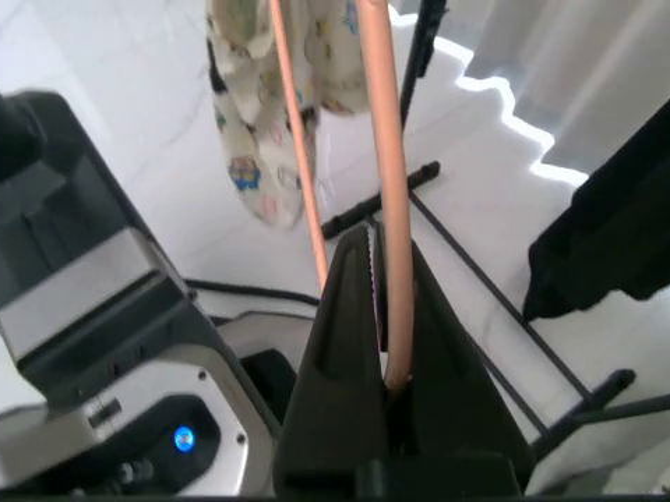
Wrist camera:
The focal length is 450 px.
1. I'm trying to tell which is farther from the camera, point (x=559, y=27) or point (x=300, y=326).
point (x=559, y=27)
2. Depth estimate for point (x=129, y=222), please. Report lengths in m.
~0.426 metres
3. Depth order question: does point (x=422, y=119) come after point (x=126, y=356) going away from the camera? Return a boolean.
true
4. Say the depth of point (x=190, y=149). Report lengths in m.
~1.328 metres
5. Please compute the straight-line distance between point (x=190, y=149) and point (x=559, y=27). Report lengths in m.
~1.085 metres
6. camera to point (x=242, y=412) distance pls
Report lengths in m.
~0.376 metres
